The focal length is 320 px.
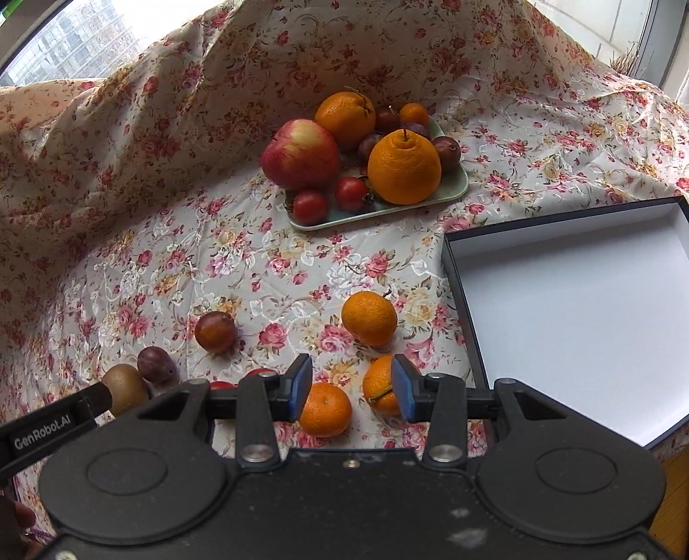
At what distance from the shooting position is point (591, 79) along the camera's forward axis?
344mm

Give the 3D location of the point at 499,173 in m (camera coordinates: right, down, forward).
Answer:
(0.158, -0.118, 0.308)

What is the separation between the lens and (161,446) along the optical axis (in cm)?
5.1

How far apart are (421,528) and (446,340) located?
216 millimetres

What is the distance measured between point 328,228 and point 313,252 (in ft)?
0.10

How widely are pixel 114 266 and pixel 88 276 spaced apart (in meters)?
0.06

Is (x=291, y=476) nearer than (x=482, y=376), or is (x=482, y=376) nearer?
(x=291, y=476)

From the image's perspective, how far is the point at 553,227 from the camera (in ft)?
0.80

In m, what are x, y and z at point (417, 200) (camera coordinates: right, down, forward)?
(0.058, -0.076, 0.285)

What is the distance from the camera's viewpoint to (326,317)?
268 millimetres

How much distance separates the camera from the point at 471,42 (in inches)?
11.39

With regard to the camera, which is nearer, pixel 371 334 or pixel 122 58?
pixel 371 334

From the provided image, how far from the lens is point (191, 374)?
0.26 meters

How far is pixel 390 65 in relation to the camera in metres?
0.31

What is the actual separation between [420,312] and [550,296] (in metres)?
0.12

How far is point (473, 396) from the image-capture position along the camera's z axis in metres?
0.09

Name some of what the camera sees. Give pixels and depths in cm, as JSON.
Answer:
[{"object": "green tray", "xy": [452, 196], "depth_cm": 29.1}, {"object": "apple", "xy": [300, 154], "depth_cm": 26.8}]

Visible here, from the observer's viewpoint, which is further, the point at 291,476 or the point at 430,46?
the point at 430,46
